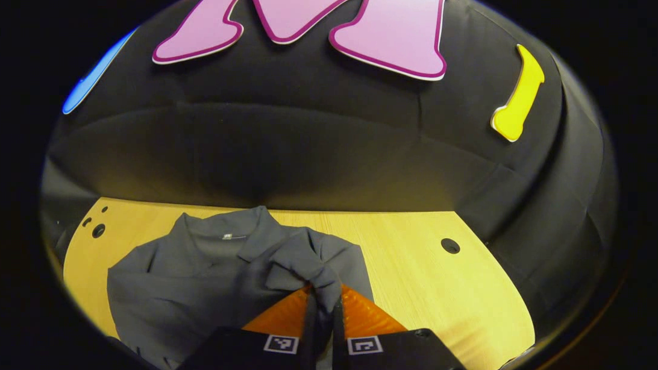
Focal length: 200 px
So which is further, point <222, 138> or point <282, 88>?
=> point <222, 138>
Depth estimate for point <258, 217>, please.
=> 347mm
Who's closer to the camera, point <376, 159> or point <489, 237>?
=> point <376, 159>
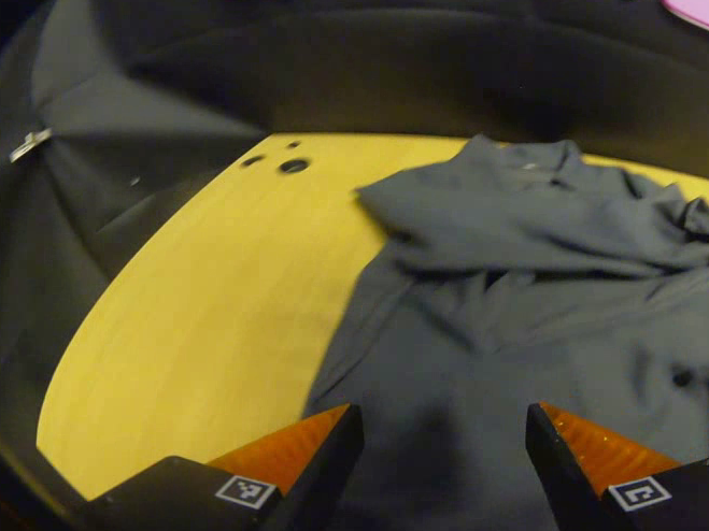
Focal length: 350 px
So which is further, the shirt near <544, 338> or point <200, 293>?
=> point <200, 293>
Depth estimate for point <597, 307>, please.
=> 215mm
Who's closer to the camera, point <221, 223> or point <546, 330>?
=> point <546, 330>
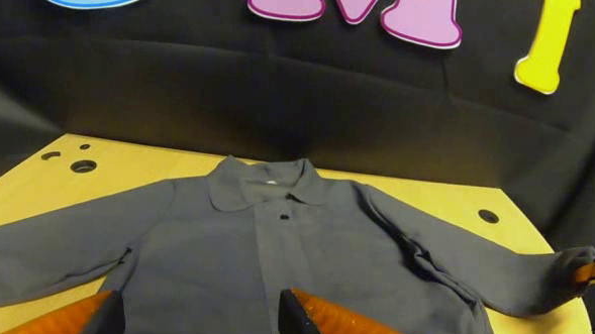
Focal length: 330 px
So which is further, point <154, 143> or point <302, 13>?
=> point <154, 143>
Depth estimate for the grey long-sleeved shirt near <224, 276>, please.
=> 353mm
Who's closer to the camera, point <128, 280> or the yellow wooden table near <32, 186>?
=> point <128, 280>
